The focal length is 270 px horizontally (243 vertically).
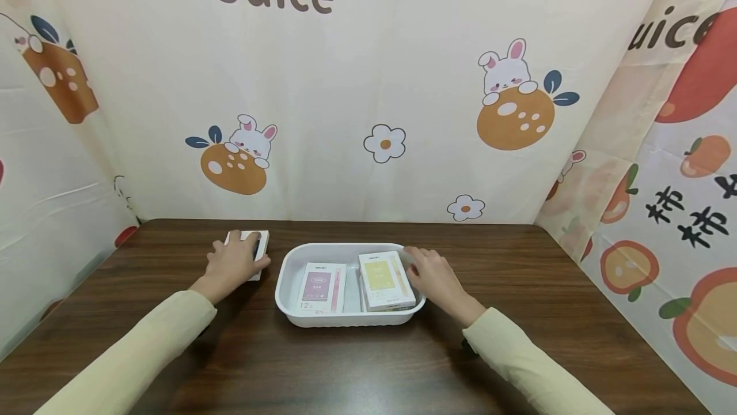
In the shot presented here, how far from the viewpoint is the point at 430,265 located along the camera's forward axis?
431mm

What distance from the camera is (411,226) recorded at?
0.695 meters

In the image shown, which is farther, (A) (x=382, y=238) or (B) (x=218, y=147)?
(A) (x=382, y=238)

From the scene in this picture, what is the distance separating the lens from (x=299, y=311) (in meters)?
0.430

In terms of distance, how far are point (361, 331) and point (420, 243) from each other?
0.272 m

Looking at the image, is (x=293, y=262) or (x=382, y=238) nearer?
(x=293, y=262)

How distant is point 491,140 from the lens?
54.6 centimetres

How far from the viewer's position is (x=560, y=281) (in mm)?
559

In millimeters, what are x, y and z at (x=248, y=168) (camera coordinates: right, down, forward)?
(-246, -89, 547)

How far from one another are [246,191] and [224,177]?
53mm

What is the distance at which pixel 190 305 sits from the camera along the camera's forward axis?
33.0 cm

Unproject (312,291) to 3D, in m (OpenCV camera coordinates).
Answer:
(-0.099, 0.162, 0.469)

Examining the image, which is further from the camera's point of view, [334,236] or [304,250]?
[334,236]

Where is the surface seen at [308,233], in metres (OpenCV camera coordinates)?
(-0.141, 0.067, 0.632)

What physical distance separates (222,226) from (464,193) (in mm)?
593

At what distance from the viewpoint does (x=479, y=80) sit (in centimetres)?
48.5

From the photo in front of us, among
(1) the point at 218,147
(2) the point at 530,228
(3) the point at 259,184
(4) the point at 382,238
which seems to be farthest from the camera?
(2) the point at 530,228

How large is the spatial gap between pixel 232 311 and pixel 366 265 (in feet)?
0.802

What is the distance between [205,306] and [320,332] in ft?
0.590

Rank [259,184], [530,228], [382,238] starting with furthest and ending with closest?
[530,228], [382,238], [259,184]

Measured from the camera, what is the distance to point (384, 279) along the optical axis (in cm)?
46.8

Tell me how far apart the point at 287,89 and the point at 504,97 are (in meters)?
0.396

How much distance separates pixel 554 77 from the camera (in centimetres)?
45.9
